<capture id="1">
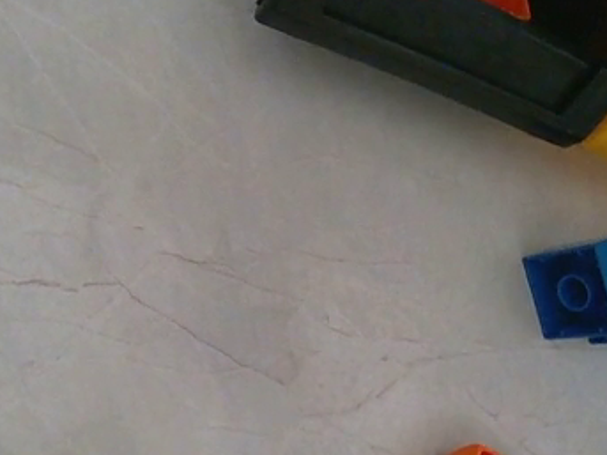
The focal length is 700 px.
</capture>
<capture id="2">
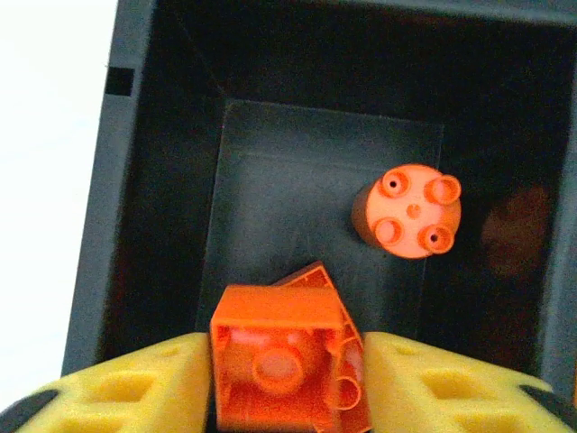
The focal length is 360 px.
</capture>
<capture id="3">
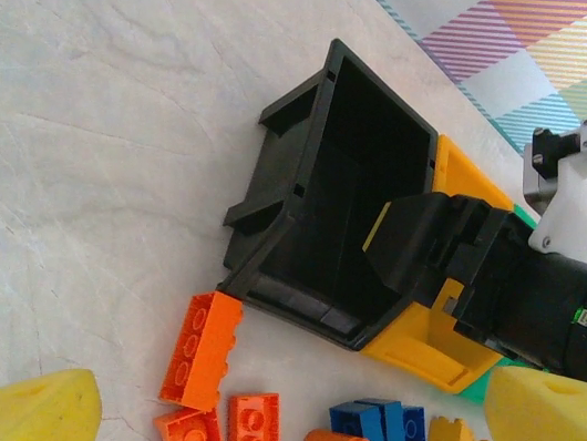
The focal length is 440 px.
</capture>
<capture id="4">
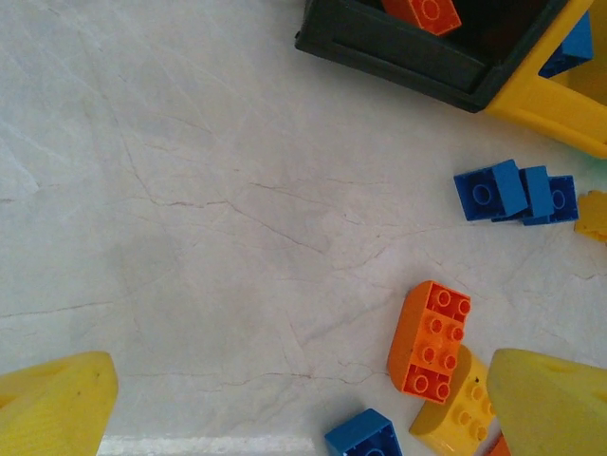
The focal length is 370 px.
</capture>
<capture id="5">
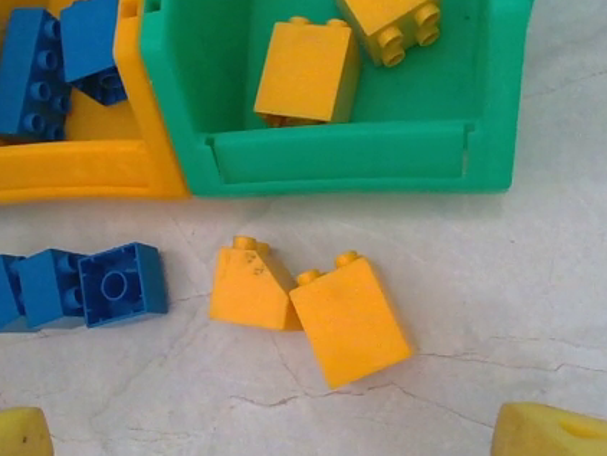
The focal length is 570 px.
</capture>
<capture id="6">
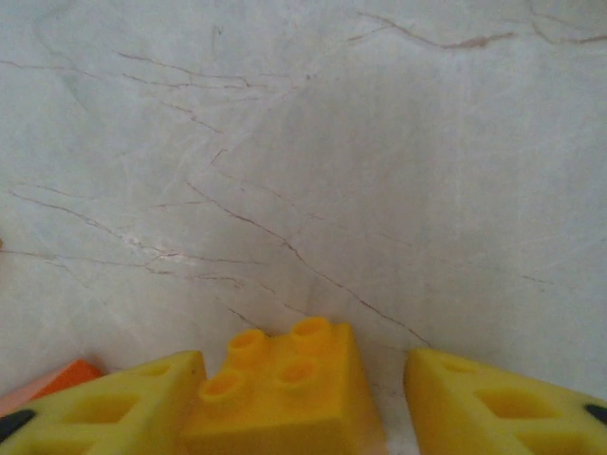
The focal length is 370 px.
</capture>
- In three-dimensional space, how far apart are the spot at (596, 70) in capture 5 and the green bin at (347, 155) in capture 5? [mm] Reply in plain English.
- About 106 mm.
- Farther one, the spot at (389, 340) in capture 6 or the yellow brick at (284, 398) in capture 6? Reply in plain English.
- Probably the spot at (389, 340) in capture 6.
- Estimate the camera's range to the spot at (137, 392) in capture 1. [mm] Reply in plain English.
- Around 189 mm.
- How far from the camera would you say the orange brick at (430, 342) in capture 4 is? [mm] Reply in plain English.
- Close to 207 mm.
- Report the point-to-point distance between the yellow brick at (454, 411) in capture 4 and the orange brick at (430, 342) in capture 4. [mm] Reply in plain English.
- approx 43 mm
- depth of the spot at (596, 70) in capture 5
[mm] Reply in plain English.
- 225 mm.
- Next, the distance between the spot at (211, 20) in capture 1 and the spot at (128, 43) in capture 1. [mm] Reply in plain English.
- approx 29 mm
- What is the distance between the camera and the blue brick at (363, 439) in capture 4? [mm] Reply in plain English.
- Approximately 183 mm.
